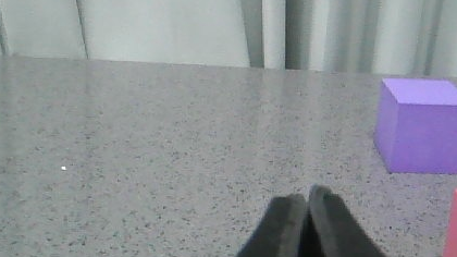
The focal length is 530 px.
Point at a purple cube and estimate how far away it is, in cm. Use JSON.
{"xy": [425, 114], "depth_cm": 41.3}
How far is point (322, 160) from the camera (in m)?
0.44
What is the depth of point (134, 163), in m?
0.41
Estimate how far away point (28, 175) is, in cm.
38.9
